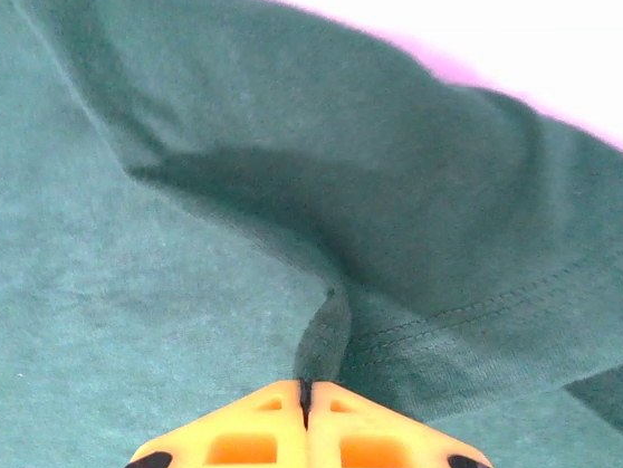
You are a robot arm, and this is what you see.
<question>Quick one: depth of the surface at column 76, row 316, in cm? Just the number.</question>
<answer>15.8</answer>
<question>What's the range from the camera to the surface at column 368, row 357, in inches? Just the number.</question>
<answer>4.9</answer>
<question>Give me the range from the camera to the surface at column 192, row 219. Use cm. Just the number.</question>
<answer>13.3</answer>
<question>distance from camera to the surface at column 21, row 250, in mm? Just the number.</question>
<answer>152</answer>
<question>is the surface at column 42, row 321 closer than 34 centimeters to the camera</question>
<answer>Yes.</answer>
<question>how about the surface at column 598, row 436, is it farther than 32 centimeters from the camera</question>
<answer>No.</answer>
